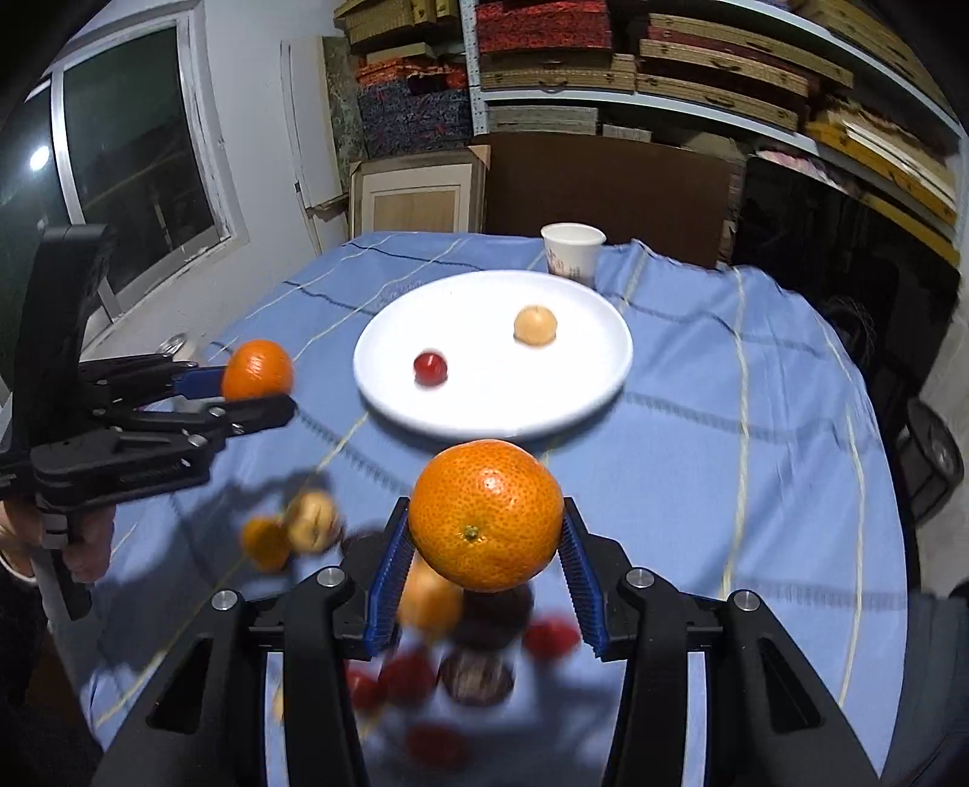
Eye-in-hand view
Distance from camera: which is greater, the red tomato at <550, 637> or the tangerine at <486, 507>?
Answer:
the red tomato
To pick up the tangerine at <486, 507>, how wide is it across?
Answer:
1.8 in
How far away does the blue cloth sit from the point where this was shot?
Answer:
10.0 in
